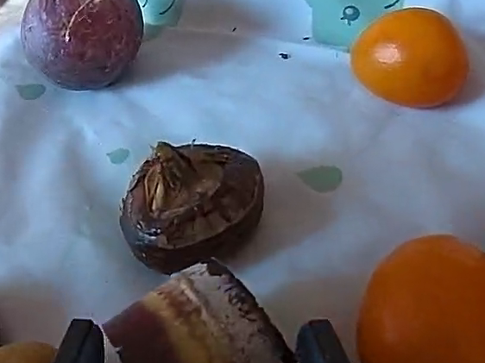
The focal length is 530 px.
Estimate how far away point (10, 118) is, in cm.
20.6
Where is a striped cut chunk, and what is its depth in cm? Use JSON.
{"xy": [199, 354], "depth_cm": 9.8}
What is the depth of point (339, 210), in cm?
15.1
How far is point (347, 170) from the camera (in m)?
0.16
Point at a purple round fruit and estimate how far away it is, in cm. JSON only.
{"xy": [83, 28], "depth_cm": 18.2}
